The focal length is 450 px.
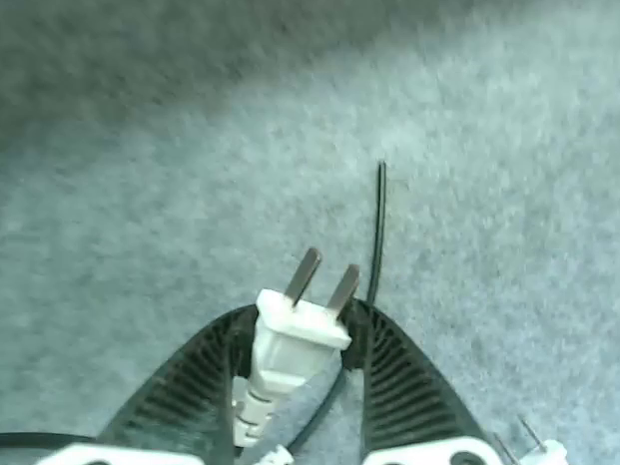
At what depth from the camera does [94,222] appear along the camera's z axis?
193 millimetres

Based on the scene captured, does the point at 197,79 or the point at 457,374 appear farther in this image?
the point at 197,79

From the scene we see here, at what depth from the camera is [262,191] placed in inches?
7.71

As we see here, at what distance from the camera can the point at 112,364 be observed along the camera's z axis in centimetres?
18.2

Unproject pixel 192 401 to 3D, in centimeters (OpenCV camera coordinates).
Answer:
(-2.3, 3.4, 9.1)

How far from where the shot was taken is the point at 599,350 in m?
0.185

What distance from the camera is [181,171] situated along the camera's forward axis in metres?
0.197

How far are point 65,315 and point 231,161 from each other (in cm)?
9.2

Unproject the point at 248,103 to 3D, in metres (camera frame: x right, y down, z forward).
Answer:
(-0.028, -0.058, 0.203)

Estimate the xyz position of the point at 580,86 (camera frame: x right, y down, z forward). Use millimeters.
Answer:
(128, -69, 211)

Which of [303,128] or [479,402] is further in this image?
[303,128]

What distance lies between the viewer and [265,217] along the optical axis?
7.63 inches

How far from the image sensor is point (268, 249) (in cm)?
19.1

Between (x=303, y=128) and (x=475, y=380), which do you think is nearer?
(x=475, y=380)

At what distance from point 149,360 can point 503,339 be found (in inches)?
5.71

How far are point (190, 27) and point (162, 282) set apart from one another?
117mm

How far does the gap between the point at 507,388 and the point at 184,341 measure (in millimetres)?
133

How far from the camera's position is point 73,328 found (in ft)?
0.606

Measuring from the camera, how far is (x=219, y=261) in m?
0.190

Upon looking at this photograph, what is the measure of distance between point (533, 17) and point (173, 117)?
0.586 feet
